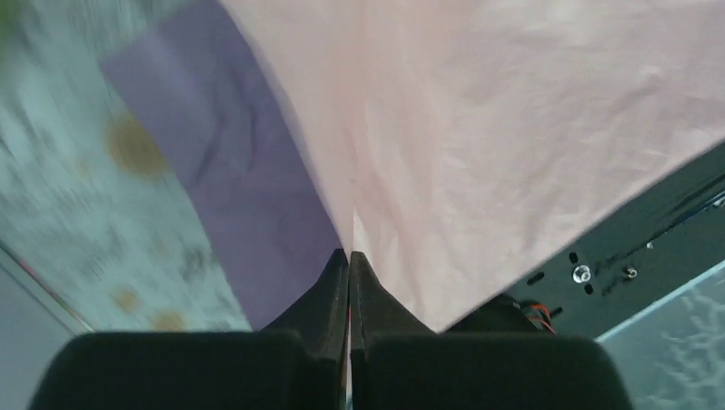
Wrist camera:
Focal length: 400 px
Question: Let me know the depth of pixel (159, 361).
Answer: The estimated depth of pixel (159, 361) from the camera is 3.2 centimetres.

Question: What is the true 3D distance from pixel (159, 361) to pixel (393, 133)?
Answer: The actual distance between pixel (159, 361) and pixel (393, 133) is close to 25.2 centimetres.

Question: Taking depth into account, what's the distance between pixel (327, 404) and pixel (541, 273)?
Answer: The distance from pixel (327, 404) to pixel (541, 273) is 32.0 centimetres.

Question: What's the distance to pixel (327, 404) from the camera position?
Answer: Pixel (327, 404) appears at a camera distance of 5.3 centimetres.

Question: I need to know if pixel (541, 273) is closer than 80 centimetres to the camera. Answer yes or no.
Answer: Yes.

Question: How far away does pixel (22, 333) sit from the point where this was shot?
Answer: The distance from the camera to pixel (22, 333) is 29.9 centimetres.

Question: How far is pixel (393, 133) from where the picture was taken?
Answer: The camera is separated from pixel (393, 133) by 27.3 centimetres.

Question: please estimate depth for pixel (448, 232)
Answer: The distance between the camera and pixel (448, 232) comes out to 30.3 centimetres.

